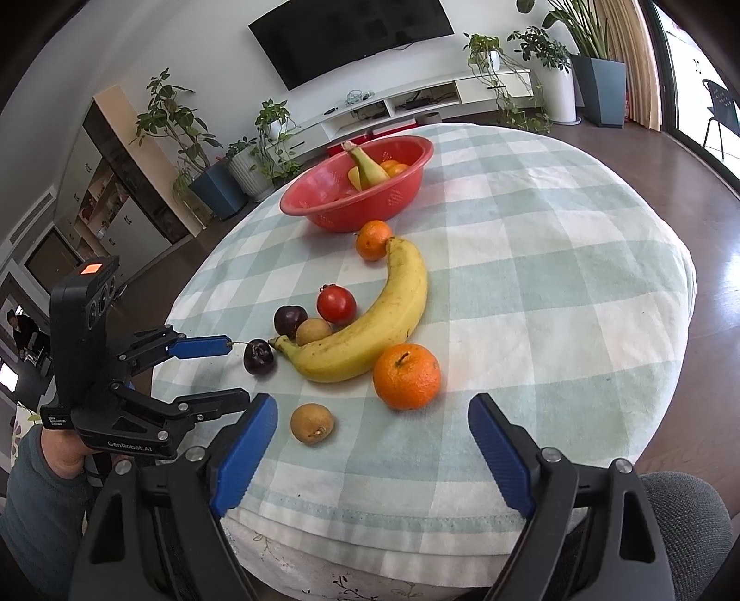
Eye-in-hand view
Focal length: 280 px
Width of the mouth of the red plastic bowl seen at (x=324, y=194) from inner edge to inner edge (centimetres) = 18.1
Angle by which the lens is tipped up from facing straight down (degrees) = 48
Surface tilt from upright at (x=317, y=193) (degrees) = 26
